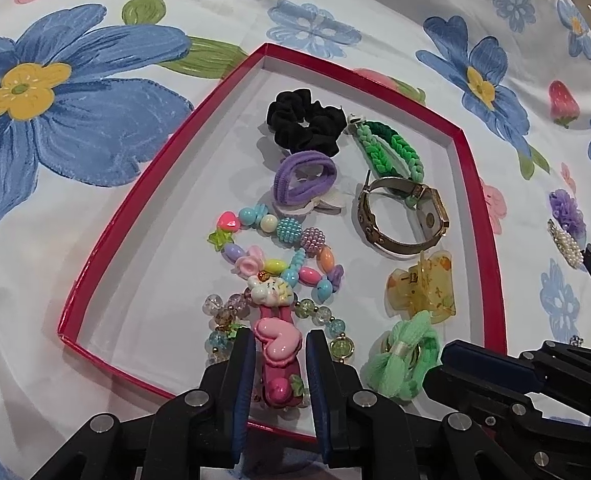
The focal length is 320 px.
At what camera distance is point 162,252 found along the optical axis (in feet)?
0.468

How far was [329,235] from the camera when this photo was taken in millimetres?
182

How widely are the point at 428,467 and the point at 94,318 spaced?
135mm

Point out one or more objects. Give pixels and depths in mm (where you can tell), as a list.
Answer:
- pearl clip [563, 243]
- purple flower clip [566, 215]
- red-rimmed white tray [131, 210]: 131 mm
- black scrunchie [302, 120]
- pink heart hair clip [277, 355]: 113 mm

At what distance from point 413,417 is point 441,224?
0.477ft

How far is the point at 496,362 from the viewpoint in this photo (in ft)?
0.407

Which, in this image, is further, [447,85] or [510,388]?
[447,85]

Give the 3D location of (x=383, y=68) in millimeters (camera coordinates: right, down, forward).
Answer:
(104, -200, 317)

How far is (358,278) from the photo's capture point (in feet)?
0.567

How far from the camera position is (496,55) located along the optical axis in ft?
1.378

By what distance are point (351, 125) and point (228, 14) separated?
198mm

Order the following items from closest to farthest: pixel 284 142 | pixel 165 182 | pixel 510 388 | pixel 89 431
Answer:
pixel 89 431 < pixel 510 388 < pixel 165 182 < pixel 284 142

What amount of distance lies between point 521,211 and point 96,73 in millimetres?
429

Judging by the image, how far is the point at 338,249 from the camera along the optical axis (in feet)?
0.586

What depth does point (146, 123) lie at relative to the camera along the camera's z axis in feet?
0.571

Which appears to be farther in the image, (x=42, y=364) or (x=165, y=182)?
(x=165, y=182)

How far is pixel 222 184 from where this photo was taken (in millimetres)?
175

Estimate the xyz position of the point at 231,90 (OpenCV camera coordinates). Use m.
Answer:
(-0.046, -0.113, 0.214)
